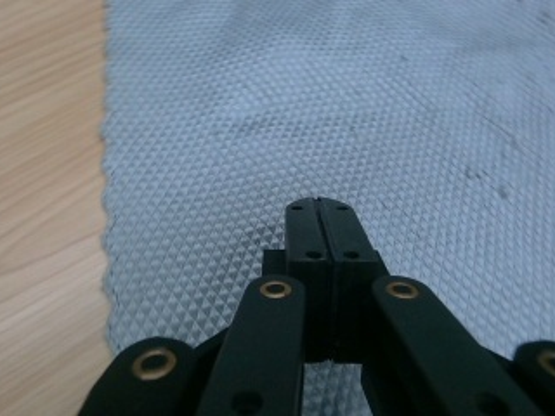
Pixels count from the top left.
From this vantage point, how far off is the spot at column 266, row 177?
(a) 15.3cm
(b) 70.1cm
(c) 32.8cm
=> (a)
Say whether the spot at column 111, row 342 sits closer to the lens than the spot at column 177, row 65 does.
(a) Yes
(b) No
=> (a)
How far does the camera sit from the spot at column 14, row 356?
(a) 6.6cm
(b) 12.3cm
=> (b)
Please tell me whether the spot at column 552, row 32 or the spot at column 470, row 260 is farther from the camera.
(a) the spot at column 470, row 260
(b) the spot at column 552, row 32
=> (b)
